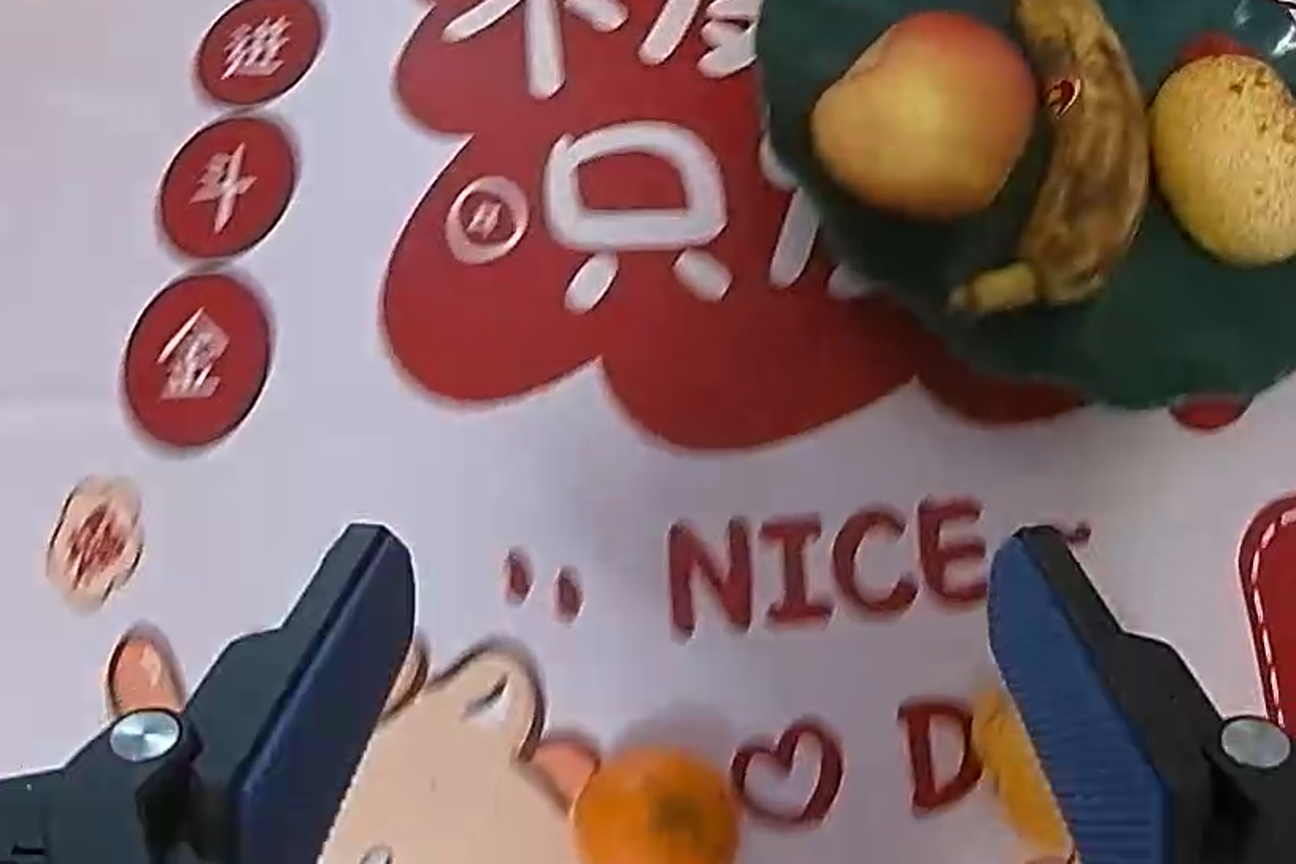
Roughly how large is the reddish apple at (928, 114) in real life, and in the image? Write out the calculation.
True size ≈ 5.6 cm
Edges: (865, 51), (1001, 187)
Size in the image = sqrt((1001 - 865)^2 + (187 - 51)^2) = 192 px
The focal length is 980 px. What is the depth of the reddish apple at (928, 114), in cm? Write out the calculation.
Depth = focal length * true size / size in the image = 980 * 5.6 / 192 = 28.6 cm
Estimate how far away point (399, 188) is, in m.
0.320
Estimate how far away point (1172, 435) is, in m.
0.283
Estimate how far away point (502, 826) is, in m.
0.224
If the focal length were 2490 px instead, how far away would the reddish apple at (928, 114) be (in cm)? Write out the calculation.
Depth = focal length * true size / size in the image = 2490 * 5.6 / 192 = 72.6 cm
